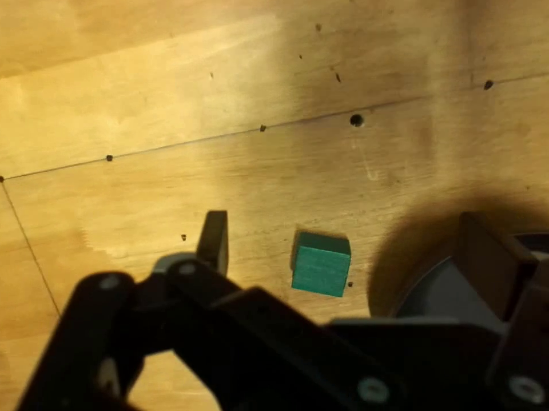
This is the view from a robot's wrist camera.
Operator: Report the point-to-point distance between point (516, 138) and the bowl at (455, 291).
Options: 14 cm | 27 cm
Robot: 14 cm
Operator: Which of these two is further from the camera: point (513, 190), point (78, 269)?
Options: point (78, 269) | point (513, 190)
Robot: point (78, 269)
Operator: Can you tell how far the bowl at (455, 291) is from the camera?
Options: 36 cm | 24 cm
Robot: 36 cm
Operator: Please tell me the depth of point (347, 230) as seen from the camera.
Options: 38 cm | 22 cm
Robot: 38 cm
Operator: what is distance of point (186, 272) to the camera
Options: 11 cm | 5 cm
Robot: 11 cm
